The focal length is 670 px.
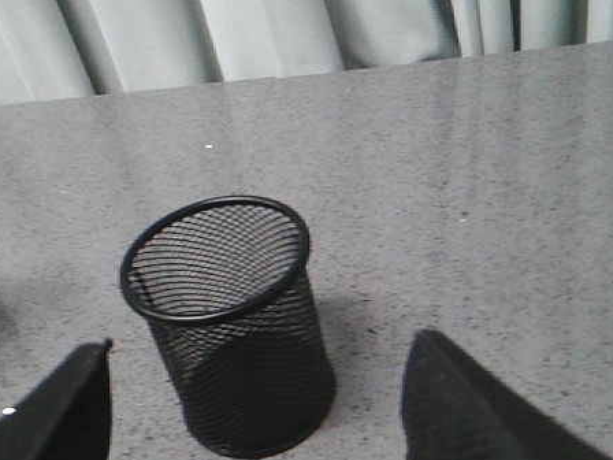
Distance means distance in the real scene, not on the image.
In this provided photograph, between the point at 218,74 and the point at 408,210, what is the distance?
0.343 metres

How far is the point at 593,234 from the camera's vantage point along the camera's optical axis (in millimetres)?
412

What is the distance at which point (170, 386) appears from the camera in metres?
0.366

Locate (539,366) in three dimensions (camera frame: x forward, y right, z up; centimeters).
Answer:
(34.0, 11.3, -6.6)

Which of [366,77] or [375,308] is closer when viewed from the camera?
[375,308]

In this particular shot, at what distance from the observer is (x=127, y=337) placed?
40.2cm

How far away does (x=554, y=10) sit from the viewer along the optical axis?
0.646 metres

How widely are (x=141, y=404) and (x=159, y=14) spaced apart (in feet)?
1.458

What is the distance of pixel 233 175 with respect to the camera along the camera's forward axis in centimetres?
53.8

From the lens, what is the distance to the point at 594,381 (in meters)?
0.328

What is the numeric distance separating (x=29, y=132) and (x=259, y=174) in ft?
0.957

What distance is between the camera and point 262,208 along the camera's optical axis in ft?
1.074

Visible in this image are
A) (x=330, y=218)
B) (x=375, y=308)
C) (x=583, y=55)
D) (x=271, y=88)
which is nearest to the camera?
(x=375, y=308)

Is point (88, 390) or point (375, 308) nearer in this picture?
point (88, 390)

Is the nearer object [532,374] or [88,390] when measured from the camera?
[88,390]

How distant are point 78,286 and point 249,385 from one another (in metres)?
0.200

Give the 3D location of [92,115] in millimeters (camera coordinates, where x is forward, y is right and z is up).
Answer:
(680, -222, 119)

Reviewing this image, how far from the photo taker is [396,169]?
1.661 ft

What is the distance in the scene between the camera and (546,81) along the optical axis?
578 millimetres

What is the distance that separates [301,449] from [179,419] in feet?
0.220

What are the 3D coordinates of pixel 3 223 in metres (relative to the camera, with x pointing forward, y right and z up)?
(0.536, -0.248, 0.005)

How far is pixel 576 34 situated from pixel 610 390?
1.479 feet

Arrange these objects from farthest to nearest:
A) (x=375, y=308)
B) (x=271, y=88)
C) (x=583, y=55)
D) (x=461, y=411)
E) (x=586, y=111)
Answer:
1. (x=271, y=88)
2. (x=583, y=55)
3. (x=586, y=111)
4. (x=375, y=308)
5. (x=461, y=411)
